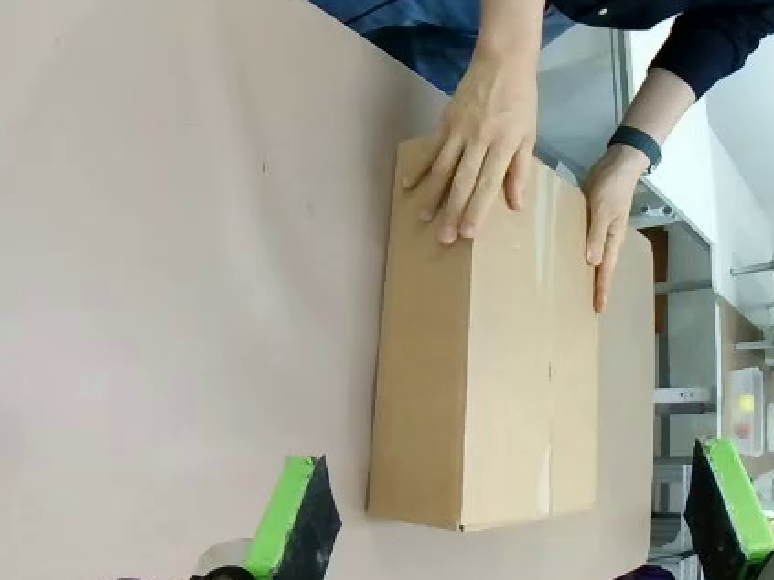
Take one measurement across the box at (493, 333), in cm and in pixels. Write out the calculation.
Actual size ≈ 28.4 cm
Opposite edges: (479, 527), (503, 200)
Apparent size = √((503 − 479)² + (527 − 200)²) = 328 px
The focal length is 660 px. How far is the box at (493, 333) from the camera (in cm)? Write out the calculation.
Depth = focal length × actual size / apparent size = 660 × 28.4 / 328 = 57.1 cm
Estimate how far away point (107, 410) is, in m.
0.375
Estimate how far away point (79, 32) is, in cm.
38.1
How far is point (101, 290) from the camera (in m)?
0.384
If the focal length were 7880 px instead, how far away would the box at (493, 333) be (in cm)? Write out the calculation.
Depth = focal length × actual size / apparent size = 7880 × 28.4 / 328 = 682.3 cm
